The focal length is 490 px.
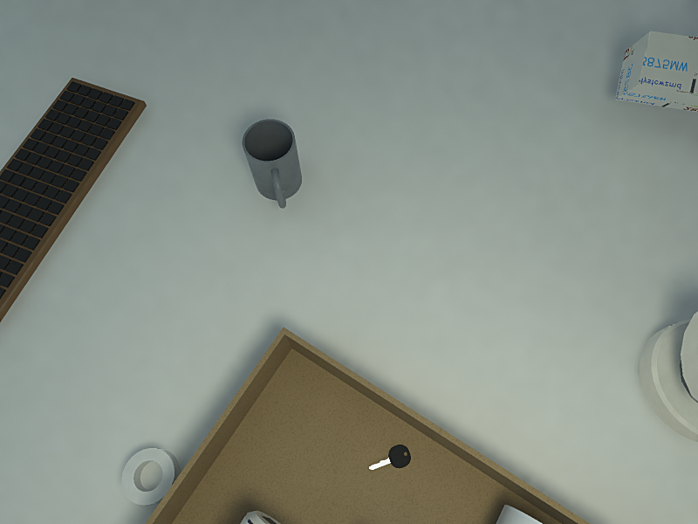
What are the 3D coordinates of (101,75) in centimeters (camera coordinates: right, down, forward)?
(-39.7, -29.9, 79.0)

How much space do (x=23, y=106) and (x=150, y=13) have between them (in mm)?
260

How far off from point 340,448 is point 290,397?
0.273 feet

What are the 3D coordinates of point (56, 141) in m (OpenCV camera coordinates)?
(-0.429, -0.177, 0.722)

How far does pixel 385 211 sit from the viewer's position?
0.694m

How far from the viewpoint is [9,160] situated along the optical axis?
713mm

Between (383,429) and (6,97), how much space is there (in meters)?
0.763

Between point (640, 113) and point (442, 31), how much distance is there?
338 mm

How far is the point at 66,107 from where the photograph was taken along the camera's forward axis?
0.745 meters

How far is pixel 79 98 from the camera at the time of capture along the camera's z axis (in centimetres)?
75.2

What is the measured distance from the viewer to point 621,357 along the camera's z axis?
0.614 meters

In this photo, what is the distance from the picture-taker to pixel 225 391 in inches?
23.67

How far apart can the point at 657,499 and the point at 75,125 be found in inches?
35.70

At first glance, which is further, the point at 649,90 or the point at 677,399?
the point at 649,90

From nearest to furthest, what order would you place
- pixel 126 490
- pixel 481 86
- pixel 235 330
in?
pixel 126 490, pixel 235 330, pixel 481 86

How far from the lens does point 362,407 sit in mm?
590

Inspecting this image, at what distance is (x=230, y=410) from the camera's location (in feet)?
1.708

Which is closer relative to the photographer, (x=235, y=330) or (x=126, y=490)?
(x=126, y=490)

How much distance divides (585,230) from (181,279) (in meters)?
0.554

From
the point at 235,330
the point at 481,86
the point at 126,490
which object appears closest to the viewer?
the point at 126,490

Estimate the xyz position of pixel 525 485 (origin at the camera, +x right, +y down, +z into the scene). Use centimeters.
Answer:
(17.7, 22.3, 49.2)

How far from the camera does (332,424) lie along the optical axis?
1.913 ft
